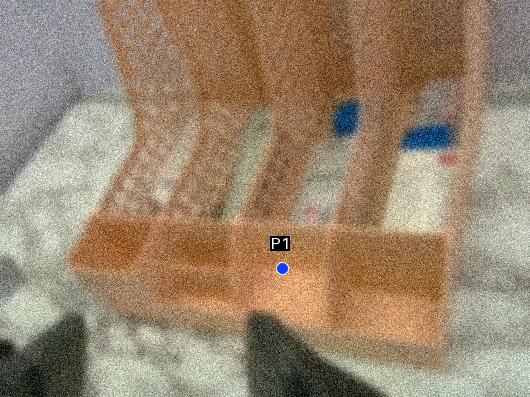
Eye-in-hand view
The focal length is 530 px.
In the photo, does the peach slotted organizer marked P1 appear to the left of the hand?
no
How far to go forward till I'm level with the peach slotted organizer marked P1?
20.9 centimeters
